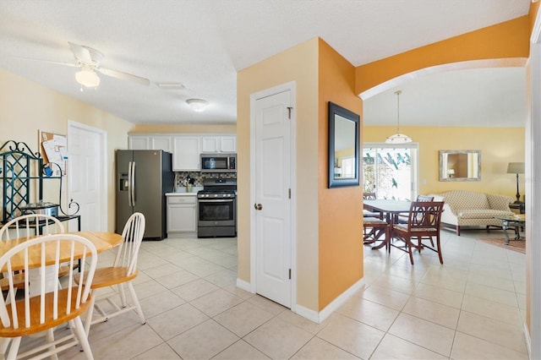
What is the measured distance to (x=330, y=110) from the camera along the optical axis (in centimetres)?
219

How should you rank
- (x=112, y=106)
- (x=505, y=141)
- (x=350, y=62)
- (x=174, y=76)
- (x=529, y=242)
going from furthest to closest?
1. (x=505, y=141)
2. (x=112, y=106)
3. (x=174, y=76)
4. (x=350, y=62)
5. (x=529, y=242)

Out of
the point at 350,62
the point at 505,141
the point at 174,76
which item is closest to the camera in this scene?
the point at 350,62

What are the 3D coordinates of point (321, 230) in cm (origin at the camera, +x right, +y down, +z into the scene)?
(44, 43, 216)

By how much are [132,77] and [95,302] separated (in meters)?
2.15

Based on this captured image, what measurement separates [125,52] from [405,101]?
4.08m

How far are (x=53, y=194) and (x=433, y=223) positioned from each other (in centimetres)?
529

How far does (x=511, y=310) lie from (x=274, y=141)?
265cm

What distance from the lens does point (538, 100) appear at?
1.53 metres

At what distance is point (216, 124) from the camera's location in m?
5.59

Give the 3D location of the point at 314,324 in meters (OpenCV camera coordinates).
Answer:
(0.37, 1.20, 2.08)

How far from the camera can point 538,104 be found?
1539mm

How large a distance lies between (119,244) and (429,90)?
173 inches

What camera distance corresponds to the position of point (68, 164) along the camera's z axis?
3.67 meters

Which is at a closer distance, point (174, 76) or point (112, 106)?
point (174, 76)

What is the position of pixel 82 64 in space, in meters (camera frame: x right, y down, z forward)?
(-1.62, -1.00, 2.17)

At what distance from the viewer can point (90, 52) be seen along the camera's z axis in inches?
89.3

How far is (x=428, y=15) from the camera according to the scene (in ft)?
5.93

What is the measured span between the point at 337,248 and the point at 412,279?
1302 mm

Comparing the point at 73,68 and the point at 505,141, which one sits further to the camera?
the point at 505,141

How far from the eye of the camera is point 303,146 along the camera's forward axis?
7.25 ft

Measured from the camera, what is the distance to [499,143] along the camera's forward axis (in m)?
5.96

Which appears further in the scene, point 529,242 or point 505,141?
point 505,141
